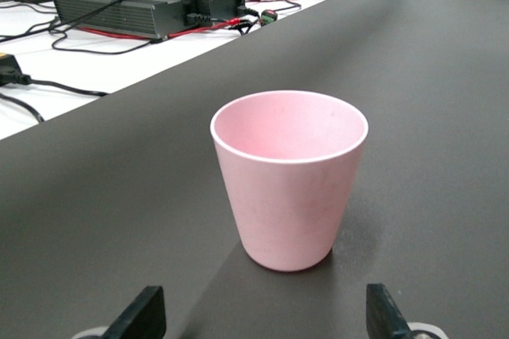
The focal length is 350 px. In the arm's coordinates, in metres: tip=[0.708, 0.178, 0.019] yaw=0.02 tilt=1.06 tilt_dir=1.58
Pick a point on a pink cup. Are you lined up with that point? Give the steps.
Pink cup: at (289, 146)
Spot straight below the gripper: (268, 323)
Gap right in the picture ~ 0.012 m
Gap up in the picture ~ 0.084 m
Picture right, in the arm's axes = (cos(yaw), sin(yaw)) = (cos(0.02), sin(0.02)) = (1.000, 0.020)
Picture up, in the arm's axes = (-sin(yaw), cos(yaw)) = (-0.020, 1.000)
Move = gap right * picture right + gap up * picture up = 0.012 * (1.000, 0.020) + 0.084 * (-0.020, 1.000) = (0.010, 0.084) m
New position = tip + move = (0.708, 0.178) + (0.010, 0.084) = (0.718, 0.262) m
Length of the move = sqrt(0.010**2 + 0.084**2) = 0.085 m
Lined up (within 0.02 m)? 0.085 >= 0.02, so no
